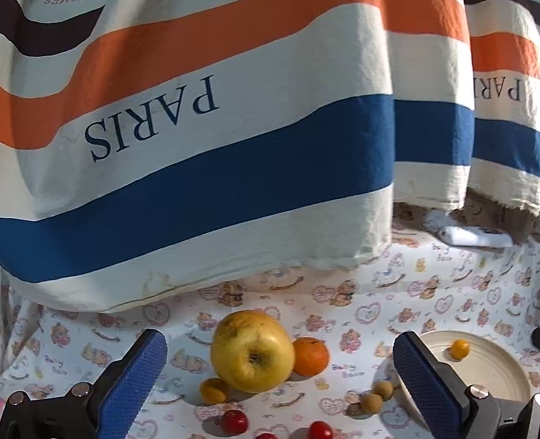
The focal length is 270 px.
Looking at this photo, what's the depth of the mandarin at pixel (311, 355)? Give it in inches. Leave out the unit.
10.5
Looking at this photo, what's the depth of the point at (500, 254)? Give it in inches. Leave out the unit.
12.4
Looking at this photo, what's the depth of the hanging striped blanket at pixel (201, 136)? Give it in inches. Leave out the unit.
8.2
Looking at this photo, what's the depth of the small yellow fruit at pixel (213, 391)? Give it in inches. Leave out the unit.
8.9
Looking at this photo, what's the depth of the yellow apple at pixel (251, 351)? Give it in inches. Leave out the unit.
9.0
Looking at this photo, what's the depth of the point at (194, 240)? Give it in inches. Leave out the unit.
8.6
